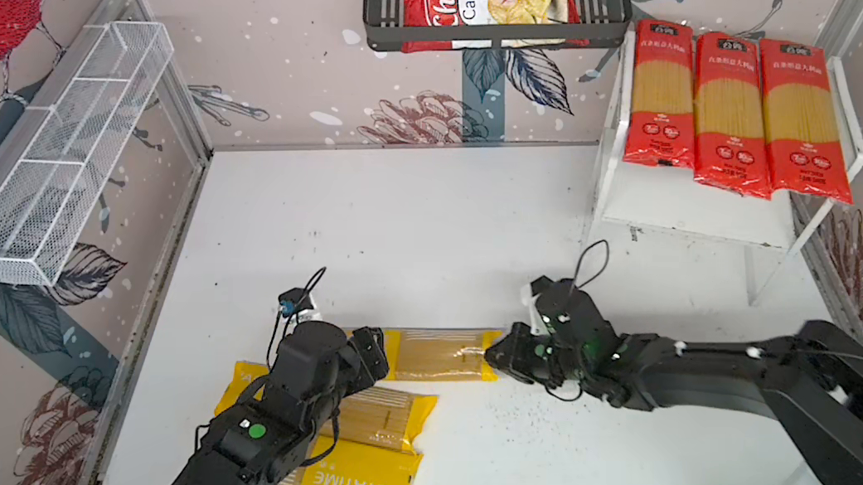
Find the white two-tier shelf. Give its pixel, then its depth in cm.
(772, 229), 90.1 cm
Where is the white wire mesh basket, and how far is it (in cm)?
(18, 236), 70.7 cm
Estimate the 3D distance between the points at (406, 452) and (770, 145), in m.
0.63
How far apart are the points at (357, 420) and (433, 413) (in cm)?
10.9
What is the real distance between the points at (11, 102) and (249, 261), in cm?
44.0
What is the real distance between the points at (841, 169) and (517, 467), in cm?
56.9
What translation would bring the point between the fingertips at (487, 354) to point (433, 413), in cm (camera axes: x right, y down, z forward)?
-7.9, 8.1, -1.7
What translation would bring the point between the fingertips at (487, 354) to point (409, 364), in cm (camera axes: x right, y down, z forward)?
-11.7, 1.8, 1.3
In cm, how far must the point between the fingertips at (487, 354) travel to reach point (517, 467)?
15.8
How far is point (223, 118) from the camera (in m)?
1.23
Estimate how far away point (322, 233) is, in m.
1.10
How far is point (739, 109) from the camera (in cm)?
77.5
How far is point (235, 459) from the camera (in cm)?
55.4
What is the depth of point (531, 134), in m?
1.26
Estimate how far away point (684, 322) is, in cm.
98.3
